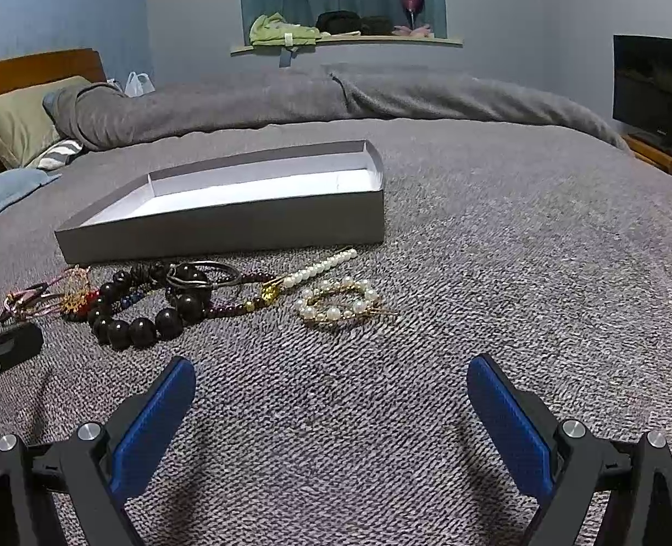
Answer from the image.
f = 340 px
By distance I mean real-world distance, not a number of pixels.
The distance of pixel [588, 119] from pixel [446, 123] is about 448 mm.
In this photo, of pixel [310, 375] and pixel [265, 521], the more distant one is pixel [310, 375].
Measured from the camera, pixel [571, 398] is 116 mm away.
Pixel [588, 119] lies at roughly 649 mm from the camera.
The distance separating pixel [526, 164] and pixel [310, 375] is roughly 415 mm.
